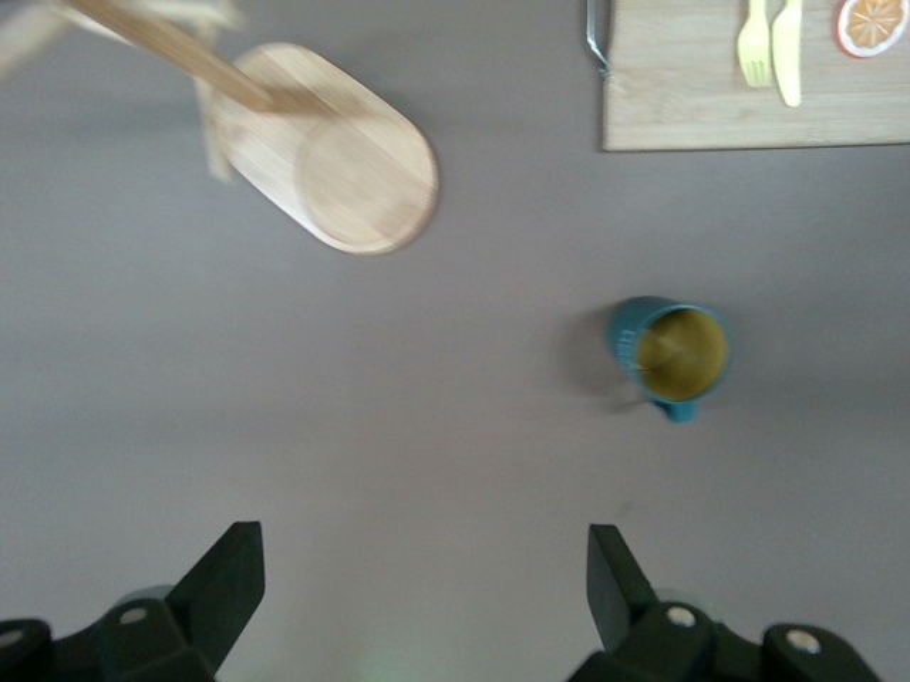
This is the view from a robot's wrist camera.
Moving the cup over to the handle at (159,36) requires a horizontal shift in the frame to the left.
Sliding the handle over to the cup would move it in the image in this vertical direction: down.
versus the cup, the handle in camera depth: closer
